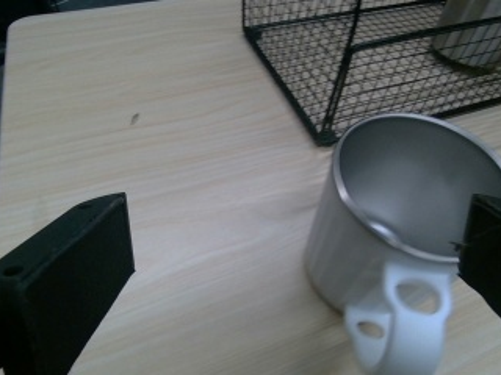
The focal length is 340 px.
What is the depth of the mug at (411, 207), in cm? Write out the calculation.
Real span ≈ 12.6 cm
Opposite edges: (348, 331), (454, 125)
Span in the image = √((454 - 348)² + (331 - 125)²) = 232 px
Distance = focal length × real span / span in the image = 340 × 12.6 / 232 = 18.5 cm
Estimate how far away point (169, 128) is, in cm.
30.3
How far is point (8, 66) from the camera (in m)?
0.34
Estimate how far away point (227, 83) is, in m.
0.35
